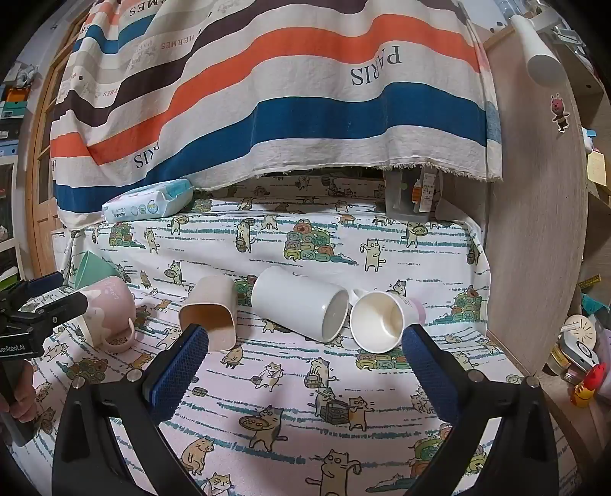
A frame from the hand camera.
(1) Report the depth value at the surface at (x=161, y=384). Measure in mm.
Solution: 59 millimetres.
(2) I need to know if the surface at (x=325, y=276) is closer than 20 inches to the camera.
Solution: Yes.
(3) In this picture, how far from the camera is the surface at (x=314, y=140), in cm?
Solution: 30.2 centimetres.
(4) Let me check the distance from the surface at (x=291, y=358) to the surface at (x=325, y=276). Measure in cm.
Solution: 14.2 centimetres.
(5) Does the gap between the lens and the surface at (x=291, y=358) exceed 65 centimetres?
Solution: No.
